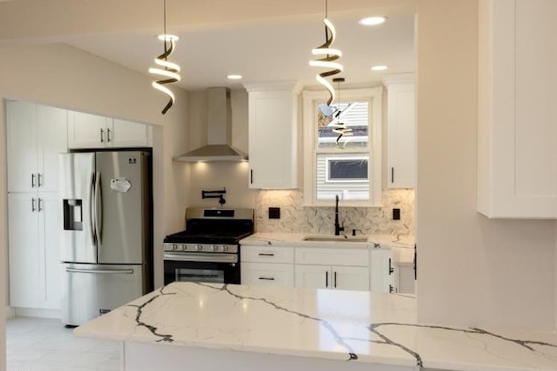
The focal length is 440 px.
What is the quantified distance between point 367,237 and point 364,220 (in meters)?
0.24

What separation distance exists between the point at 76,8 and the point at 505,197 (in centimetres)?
220

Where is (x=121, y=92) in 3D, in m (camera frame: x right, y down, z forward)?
(-1.34, -0.79, 3.77)

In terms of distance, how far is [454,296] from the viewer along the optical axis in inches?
73.5

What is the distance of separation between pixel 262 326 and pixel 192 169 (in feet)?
11.5

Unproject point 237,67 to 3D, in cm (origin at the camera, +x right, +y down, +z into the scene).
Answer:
(-36, -105, 392)

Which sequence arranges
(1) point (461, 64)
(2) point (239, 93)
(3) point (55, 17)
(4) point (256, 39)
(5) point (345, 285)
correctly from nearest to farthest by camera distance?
1. (1) point (461, 64)
2. (3) point (55, 17)
3. (4) point (256, 39)
4. (5) point (345, 285)
5. (2) point (239, 93)

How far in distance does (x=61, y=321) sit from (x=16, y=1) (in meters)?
3.51

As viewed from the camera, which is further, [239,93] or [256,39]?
[239,93]

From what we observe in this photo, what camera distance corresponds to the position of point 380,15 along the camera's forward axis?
1.98 meters

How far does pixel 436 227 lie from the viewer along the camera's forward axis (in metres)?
1.87

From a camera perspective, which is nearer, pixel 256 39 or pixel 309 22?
pixel 309 22

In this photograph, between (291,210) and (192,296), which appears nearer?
(192,296)

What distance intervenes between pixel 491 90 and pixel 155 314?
167 cm

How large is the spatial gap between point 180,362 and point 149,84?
2.99 m

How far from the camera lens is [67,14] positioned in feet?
7.52

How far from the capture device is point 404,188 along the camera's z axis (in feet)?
14.7

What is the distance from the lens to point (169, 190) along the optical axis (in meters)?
4.60

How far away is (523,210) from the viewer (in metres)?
1.57

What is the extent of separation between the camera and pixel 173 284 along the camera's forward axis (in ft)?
8.39

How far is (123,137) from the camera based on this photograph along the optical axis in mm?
4490

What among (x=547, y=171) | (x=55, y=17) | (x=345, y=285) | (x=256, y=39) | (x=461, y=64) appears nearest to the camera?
(x=547, y=171)

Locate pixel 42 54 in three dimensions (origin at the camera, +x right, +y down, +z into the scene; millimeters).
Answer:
(-1546, -861, 2892)
